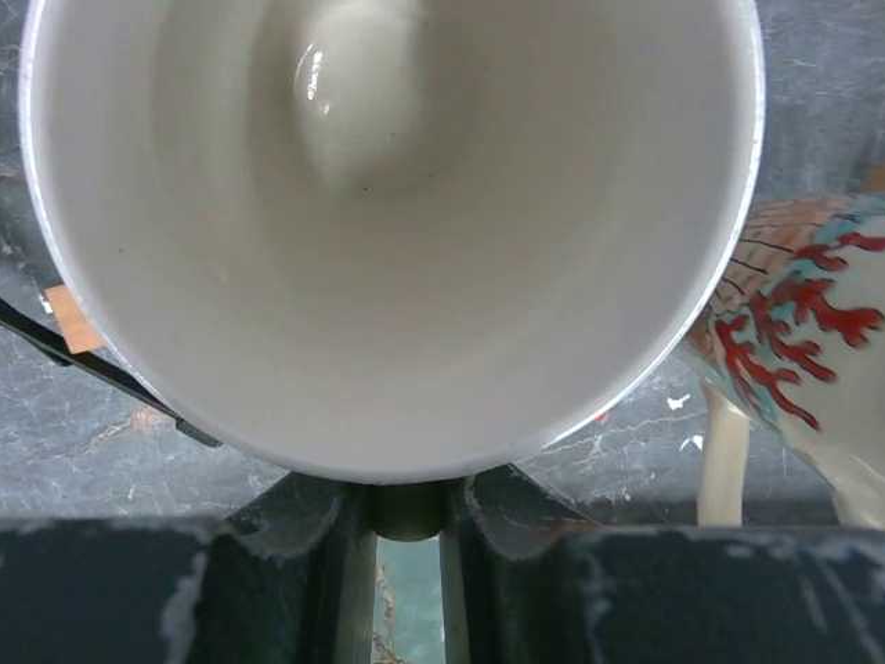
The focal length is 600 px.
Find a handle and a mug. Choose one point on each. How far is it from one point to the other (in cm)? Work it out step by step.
Handle: at (726, 443), depth ≈ 21.3 cm
Mug: at (840, 345), depth ≈ 14.3 cm
Gap in the image plane ≈ 3.8 cm
Depth gap = 21.3 - 14.3 = 7.0 cm
Distance = √(gap in the image plane² + depth gap²) = √(3.8² + 7.0²) = 8.0 cm
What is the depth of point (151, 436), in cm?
24.7
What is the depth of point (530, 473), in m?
0.275
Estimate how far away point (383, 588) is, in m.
0.279
